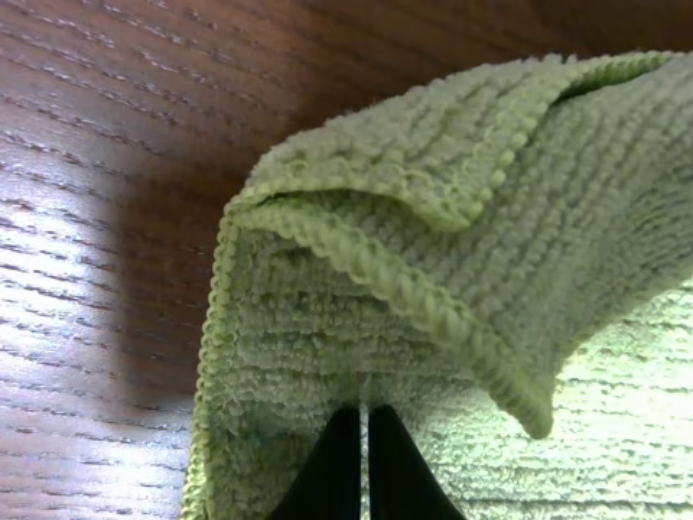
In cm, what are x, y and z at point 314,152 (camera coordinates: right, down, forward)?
(-0.5, -1.5, 6.7)

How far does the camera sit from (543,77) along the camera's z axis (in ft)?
0.24

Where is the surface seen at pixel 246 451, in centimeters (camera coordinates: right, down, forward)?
(-1.8, 3.5, 8.5)

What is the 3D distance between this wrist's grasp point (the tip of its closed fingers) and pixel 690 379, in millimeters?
83

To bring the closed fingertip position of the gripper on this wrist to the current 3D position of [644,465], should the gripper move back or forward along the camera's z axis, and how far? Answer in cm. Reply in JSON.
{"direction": "forward", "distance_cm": 2.4}

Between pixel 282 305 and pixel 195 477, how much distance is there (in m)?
0.04

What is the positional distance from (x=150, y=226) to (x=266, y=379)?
1.23 inches

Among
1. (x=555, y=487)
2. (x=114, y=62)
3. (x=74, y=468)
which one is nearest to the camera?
(x=114, y=62)

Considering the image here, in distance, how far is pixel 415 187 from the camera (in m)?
0.07

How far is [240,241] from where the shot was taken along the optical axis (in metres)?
0.07

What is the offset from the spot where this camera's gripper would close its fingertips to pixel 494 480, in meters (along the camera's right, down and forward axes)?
(0.034, 0.018, 0.014)

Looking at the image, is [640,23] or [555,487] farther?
[555,487]

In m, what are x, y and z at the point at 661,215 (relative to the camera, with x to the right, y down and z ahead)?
(0.055, -0.008, 0.081)

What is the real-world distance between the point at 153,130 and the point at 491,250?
53 mm

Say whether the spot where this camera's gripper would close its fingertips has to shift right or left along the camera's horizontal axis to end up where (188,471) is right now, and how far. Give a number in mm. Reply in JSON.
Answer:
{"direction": "left", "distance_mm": 30}

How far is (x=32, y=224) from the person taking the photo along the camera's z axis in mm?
68

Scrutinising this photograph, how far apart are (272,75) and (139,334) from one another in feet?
0.15

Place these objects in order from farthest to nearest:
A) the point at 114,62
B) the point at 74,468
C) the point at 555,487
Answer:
the point at 555,487, the point at 74,468, the point at 114,62

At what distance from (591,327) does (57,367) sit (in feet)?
0.31

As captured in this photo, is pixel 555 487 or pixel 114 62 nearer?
pixel 114 62

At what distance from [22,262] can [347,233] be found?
0.159 feet

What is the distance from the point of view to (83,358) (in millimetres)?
77

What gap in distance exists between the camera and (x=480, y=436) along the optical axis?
0.341 feet

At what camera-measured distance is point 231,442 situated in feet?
0.28

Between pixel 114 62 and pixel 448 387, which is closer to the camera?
pixel 114 62

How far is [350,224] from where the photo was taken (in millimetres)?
66

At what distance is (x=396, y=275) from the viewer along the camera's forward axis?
0.218 ft
